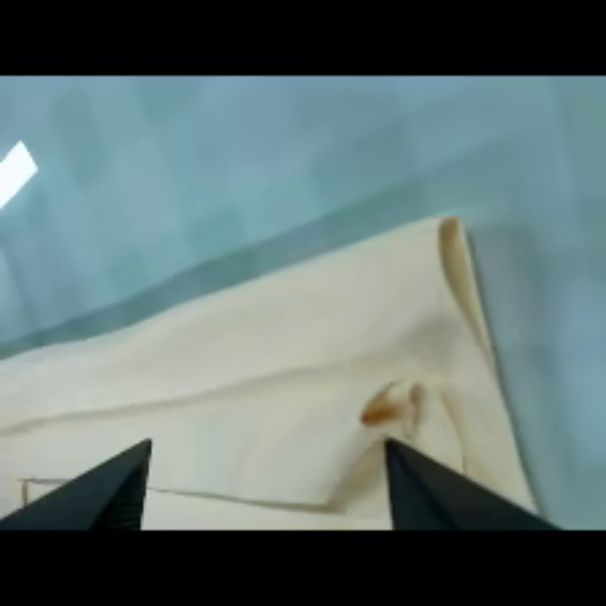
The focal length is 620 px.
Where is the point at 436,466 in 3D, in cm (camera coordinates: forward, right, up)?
(17.0, 4.8, -3.6)

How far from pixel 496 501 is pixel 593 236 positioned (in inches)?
2.79

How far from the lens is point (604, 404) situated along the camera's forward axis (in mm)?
169

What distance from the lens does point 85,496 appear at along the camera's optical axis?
0.485ft

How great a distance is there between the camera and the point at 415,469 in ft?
0.555

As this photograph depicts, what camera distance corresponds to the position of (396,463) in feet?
0.598

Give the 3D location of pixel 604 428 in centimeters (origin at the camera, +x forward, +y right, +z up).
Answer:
(17.2, 9.4, -2.5)

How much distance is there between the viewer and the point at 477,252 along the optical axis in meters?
0.181

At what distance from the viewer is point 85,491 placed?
0.151 metres

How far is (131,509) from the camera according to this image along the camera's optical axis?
0.173 meters

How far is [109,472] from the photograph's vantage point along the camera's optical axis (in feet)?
0.542

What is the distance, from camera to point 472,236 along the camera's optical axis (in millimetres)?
181

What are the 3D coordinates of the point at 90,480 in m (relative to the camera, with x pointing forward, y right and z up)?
(0.159, -0.044, -0.037)
